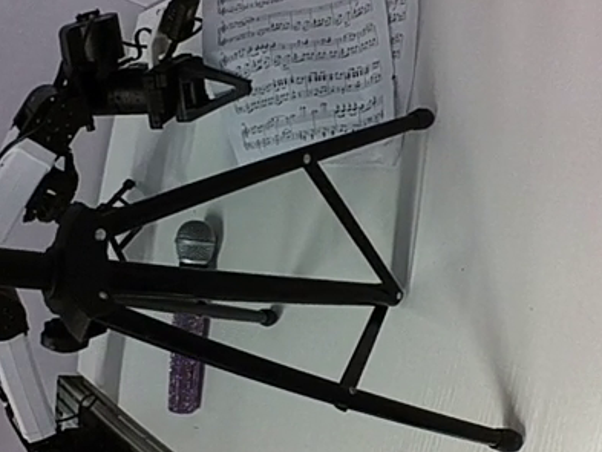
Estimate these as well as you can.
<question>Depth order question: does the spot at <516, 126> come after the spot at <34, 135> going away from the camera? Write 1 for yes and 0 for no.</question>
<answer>0</answer>
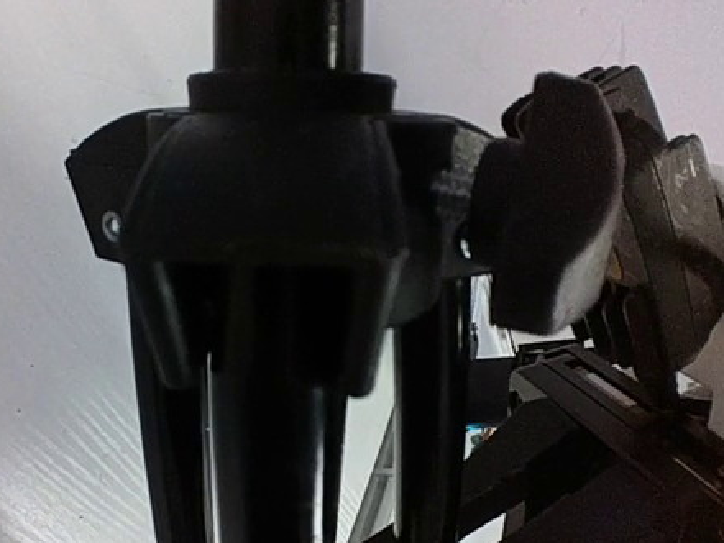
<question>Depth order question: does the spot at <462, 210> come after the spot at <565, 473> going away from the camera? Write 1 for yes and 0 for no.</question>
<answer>0</answer>
